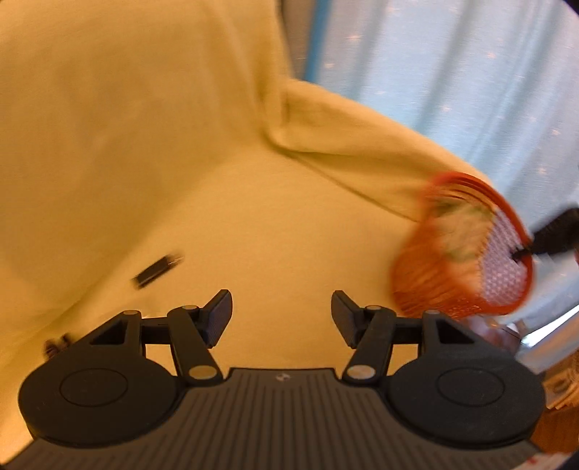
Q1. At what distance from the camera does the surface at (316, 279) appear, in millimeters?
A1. 413 mm.

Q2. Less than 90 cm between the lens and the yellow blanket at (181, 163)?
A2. Yes.

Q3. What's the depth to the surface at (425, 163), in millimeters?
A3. 434 mm.

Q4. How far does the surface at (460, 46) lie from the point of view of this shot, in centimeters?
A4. 36.2 cm.

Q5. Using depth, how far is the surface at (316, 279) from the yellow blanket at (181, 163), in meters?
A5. 0.278 m.

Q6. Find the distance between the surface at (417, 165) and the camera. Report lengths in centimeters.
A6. 45.2 cm.

